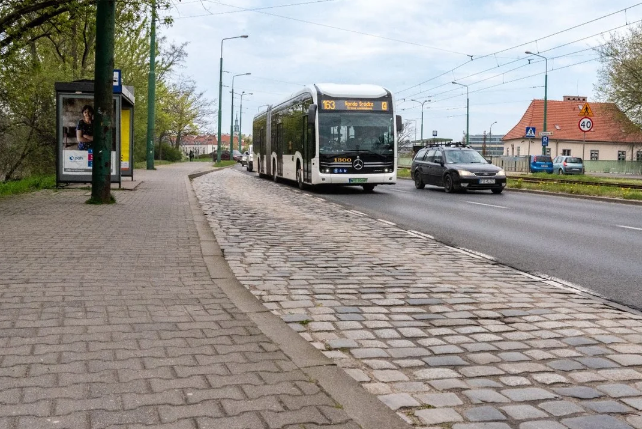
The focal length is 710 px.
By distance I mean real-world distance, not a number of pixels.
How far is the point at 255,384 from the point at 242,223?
882 centimetres

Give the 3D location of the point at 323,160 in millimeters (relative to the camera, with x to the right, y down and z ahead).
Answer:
(65, -1665, 22064)

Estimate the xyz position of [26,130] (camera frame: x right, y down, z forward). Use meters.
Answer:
(-10.22, -2.90, 24.65)

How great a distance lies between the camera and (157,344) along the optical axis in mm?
4483

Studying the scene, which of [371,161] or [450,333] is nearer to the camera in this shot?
[450,333]

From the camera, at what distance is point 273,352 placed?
172 inches

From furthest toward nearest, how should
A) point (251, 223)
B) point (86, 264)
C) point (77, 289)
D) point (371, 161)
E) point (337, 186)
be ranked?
point (337, 186) > point (371, 161) > point (251, 223) > point (86, 264) > point (77, 289)

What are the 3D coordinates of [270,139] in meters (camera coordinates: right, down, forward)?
(-2.17, -3.20, 30.47)

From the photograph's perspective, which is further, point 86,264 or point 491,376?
point 86,264

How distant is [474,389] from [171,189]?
17.3 metres

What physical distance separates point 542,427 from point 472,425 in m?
0.33

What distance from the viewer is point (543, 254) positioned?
9438mm

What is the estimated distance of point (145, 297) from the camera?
19.3 feet

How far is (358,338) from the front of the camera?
4.92 metres

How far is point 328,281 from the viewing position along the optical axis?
7.10m

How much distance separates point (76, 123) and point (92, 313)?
13.6 m

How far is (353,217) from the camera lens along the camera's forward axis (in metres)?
14.3

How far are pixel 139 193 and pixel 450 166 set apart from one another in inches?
406

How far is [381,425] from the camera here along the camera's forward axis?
10.8 feet

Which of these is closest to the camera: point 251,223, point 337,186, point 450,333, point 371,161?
point 450,333

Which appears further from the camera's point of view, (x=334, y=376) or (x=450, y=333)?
(x=450, y=333)

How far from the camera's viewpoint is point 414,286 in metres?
6.88

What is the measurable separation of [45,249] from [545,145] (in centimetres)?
4195
